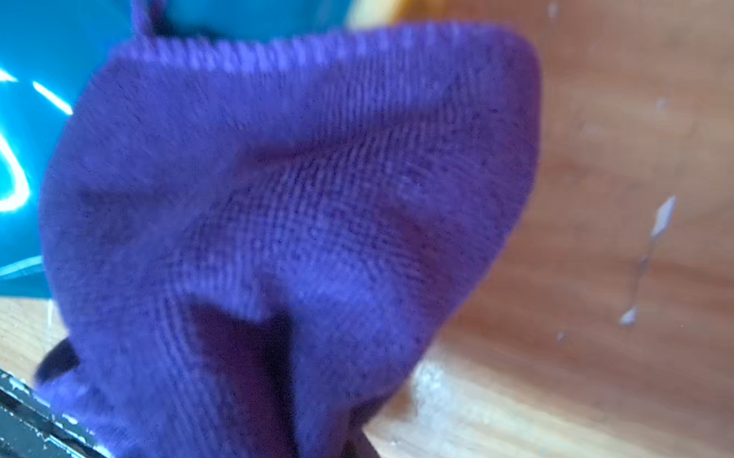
What's the z-distance of the spot at pixel (520,366) from the camera? Answer in inches. Roughly is fine. Format: JSON
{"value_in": 6}
Estimate the distance from the camera to the spot at pixel (721,105). Answer in inches. Roughly is fine. Format: JSON
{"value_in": 5}
Nearer to camera: the spot at pixel (155,164), or the spot at pixel (422,380)? Format: JSON
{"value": "spot at pixel (155,164)"}
How far does the spot at pixel (652,1) lie from the point of view of this shot? Answer in inches. Roughly is fine. Format: JSON
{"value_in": 5}
Estimate the distance that separates the spot at pixel (464,318) and the spot at pixel (352,122). Answer in inches. Roughly is fine. Format: JSON
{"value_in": 4}
How far would I have to move to get from the spot at pixel (422,380) to the spot at pixel (721,105) in a straight line? Answer in inches. Roughly is fine. Format: JSON
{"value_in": 5}
I wonder if the spot at pixel (352,122) is further away from the camera than the spot at pixel (464,318). Format: JSON
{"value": false}
Say how far the spot at pixel (652,1) is from the spot at pixel (520,366). Answer in inches. Roughly is fine. Format: JSON
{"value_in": 5}
